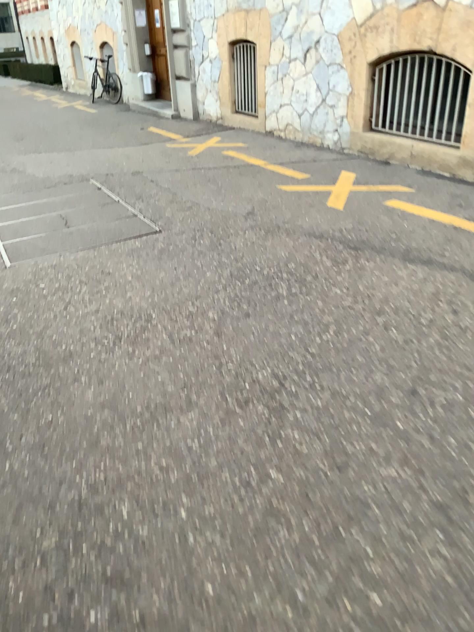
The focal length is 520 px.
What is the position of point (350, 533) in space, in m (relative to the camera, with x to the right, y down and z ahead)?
(0.34, 0.66, 1.54)

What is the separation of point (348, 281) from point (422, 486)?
1514 mm

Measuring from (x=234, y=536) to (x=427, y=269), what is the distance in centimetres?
210

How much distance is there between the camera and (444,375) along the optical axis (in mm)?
2164

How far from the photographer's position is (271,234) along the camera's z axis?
3799mm

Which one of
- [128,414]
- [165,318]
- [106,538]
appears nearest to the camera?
[106,538]

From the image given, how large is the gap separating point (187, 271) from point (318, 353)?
1245 millimetres

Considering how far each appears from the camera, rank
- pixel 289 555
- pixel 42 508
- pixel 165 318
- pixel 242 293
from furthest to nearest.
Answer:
pixel 242 293 → pixel 165 318 → pixel 42 508 → pixel 289 555

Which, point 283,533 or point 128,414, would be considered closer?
point 283,533

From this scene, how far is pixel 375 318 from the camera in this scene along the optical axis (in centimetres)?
261

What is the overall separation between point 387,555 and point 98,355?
5.23 ft

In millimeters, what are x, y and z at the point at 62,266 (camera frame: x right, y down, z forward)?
(-1210, -295, 3627)

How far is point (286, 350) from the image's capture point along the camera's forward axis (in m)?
2.43

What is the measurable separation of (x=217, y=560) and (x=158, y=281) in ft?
6.57

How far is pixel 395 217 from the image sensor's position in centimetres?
394

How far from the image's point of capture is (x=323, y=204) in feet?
14.2

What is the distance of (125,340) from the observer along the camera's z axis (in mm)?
2635

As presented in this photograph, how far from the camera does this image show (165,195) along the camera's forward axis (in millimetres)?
4984

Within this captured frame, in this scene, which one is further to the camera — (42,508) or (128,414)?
(128,414)

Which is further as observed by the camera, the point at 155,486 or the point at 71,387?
the point at 71,387

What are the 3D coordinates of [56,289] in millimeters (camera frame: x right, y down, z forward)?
(-1128, -128, 3287)

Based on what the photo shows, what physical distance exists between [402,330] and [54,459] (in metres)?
1.63

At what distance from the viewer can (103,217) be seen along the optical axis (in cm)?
455
